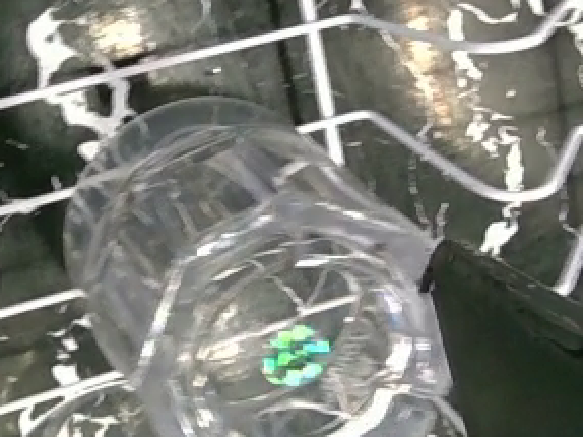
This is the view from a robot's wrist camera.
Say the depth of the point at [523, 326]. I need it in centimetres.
11cm
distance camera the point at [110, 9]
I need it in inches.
9in
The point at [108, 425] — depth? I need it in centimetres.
26cm
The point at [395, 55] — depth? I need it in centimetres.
27cm
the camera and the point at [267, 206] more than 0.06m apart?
yes
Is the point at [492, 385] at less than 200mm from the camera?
yes
